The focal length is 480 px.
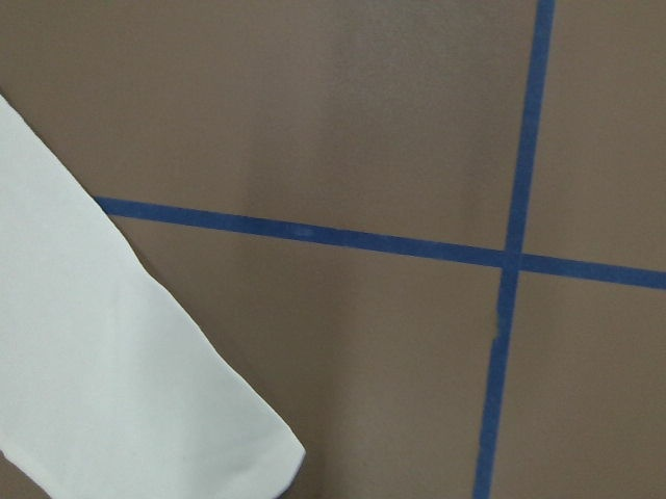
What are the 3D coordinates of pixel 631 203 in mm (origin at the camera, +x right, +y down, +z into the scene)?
(168, -25, 271)

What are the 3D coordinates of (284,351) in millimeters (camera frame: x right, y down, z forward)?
(-29, 61, 282)

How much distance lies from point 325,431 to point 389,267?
0.103 metres

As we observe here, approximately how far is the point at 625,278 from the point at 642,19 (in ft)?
0.484

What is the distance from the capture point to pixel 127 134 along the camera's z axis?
28.7 cm

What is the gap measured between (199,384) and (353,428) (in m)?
0.094

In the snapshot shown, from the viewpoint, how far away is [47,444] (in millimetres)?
287

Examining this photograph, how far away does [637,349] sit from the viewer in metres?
0.271

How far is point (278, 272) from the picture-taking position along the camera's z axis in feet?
0.924

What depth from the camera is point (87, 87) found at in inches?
11.34

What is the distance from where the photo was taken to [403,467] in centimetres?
27.7

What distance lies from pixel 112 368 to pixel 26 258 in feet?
0.279

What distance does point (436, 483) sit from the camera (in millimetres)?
276

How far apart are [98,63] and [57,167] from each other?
67 millimetres

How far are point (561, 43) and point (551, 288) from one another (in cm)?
14.0

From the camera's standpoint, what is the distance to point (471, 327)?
0.276 metres

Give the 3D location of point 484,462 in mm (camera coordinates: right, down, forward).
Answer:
(86, 123, 275)

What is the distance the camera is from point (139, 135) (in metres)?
0.286
